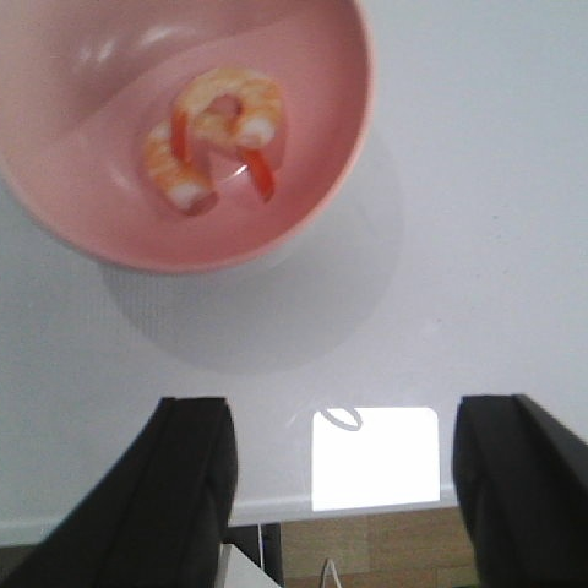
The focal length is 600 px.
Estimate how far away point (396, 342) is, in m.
0.277
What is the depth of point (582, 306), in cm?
28.7
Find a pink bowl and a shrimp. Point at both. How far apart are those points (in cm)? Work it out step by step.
Pink bowl: pixel (77, 76), depth ≈ 23.8 cm
Shrimp: pixel (185, 186), depth ≈ 25.5 cm
Gap across the image ≈ 5.5 cm
Depth gap = 25.5 - 23.8 = 1.7 cm
Distance = √(gap across the image² + depth gap²) = √(5.5² + 1.7²) = 5.8 cm
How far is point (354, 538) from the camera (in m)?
1.015
